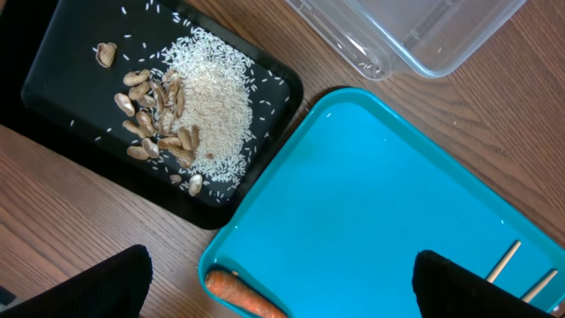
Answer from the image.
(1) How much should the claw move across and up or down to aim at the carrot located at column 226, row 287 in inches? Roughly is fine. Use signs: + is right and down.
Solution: -3, 8
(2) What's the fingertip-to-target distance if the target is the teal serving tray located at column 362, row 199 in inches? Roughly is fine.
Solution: 10
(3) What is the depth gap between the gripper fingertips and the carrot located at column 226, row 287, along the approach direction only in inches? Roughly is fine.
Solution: 6
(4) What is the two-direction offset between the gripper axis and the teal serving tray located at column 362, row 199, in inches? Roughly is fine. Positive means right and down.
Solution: 4, 5
